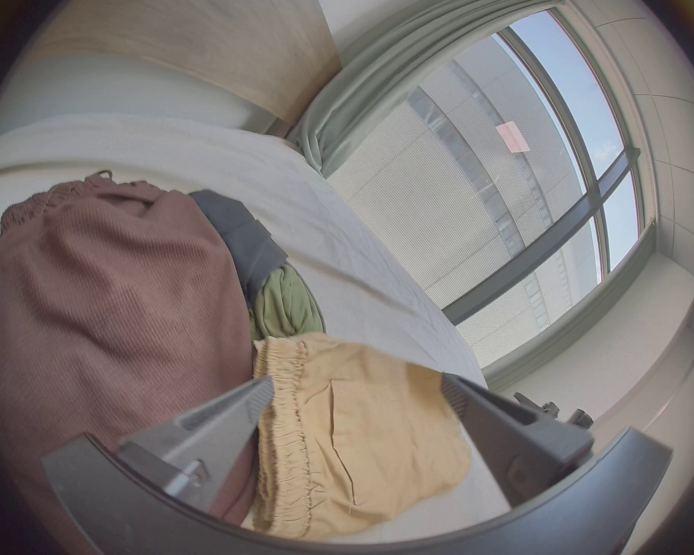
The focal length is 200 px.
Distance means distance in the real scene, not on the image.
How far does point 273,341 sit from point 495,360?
210.5cm

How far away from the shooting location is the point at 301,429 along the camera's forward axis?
124mm

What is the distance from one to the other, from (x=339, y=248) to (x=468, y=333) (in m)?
1.44

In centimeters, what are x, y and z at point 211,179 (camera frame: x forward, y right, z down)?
(27.1, -22.8, -16.5)

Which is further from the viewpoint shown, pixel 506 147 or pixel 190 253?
pixel 506 147

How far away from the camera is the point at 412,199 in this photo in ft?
3.63

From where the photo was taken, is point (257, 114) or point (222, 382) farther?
point (257, 114)

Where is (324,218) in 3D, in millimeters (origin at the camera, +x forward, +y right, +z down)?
(580, -67, -177)

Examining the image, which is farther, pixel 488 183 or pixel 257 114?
pixel 488 183

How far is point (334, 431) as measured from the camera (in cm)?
15.5

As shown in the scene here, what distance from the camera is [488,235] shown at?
1160 mm

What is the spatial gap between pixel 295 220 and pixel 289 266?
0.665 ft

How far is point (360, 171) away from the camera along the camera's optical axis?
3.434ft

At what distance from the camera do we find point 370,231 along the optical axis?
1.02 meters

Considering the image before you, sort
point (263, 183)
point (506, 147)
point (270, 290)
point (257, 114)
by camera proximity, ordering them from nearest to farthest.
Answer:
point (270, 290) → point (263, 183) → point (257, 114) → point (506, 147)

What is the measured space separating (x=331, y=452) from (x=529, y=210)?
1694 mm

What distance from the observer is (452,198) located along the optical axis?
107.9cm

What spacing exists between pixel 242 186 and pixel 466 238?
1326mm

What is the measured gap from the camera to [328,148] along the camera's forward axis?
2.920ft

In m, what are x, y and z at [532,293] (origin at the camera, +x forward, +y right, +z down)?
(1.199, 1.480, 0.130)

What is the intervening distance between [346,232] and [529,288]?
153.6cm

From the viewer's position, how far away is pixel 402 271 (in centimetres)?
105.5

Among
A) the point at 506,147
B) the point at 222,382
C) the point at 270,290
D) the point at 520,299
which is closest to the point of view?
the point at 222,382
